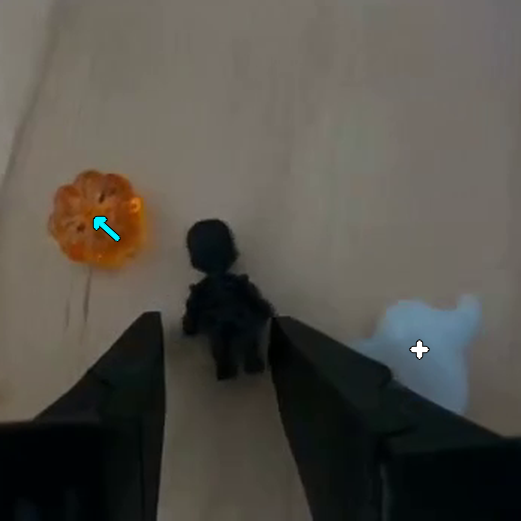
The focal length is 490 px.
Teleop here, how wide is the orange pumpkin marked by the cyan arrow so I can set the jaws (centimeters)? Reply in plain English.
Around 2.3 centimeters across.
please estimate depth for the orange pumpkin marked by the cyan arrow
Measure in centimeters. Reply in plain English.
Somewhere near 11.6 centimeters.
